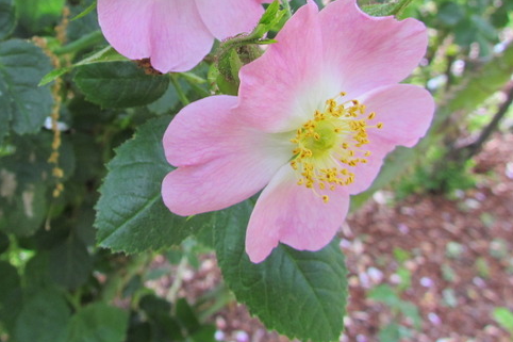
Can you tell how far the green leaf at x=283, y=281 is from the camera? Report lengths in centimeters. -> 14.7
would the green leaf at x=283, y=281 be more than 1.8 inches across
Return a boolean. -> False
